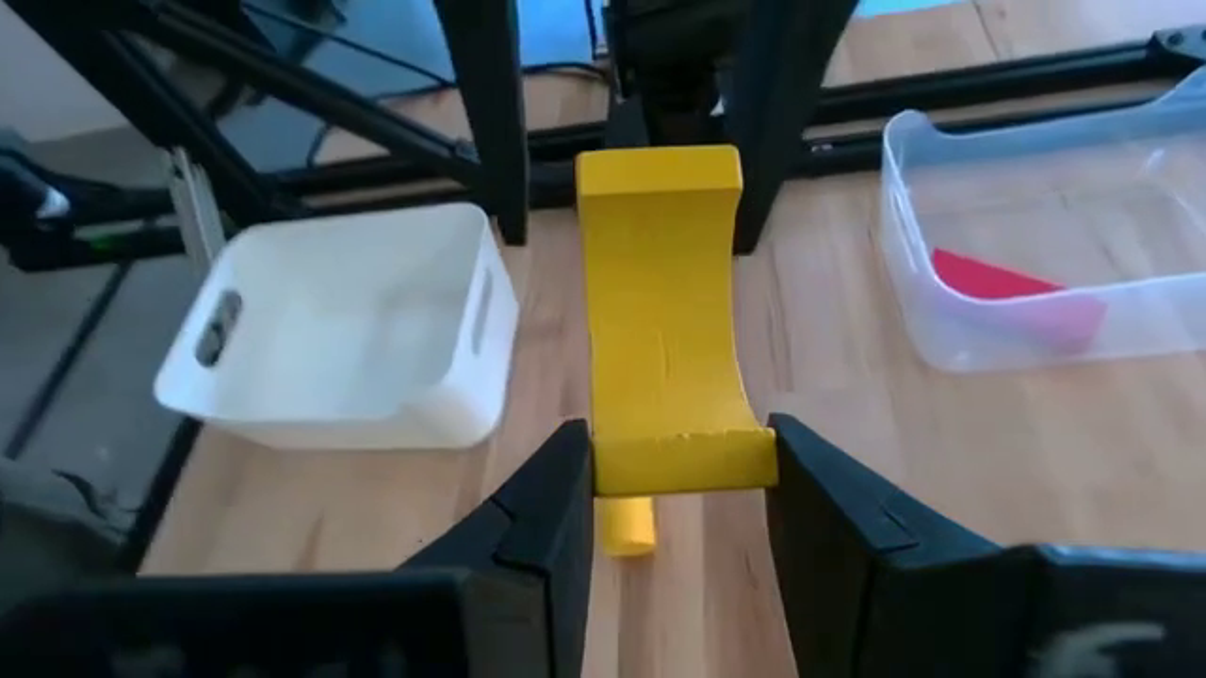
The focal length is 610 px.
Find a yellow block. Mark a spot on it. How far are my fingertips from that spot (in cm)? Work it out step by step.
Where the fingertips would meet: at (674, 445), depth ≈ 10.9 cm
Yellow block: at (681, 435), depth ≈ 9.6 cm
Forward = object depth − fingertip depth = 9.6 − 10.9 = -1.3 cm
Right of the fingertips ≈ 0.0 cm
Down from the fingertips ≈ -0.4 cm
Straight-line distance = √(forward² + right² + down²) = √((-1.3)² + 0.0² + (-0.4)²) = 1.4 cm
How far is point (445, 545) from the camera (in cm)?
6.4
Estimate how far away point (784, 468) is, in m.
0.089
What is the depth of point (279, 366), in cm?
44.4
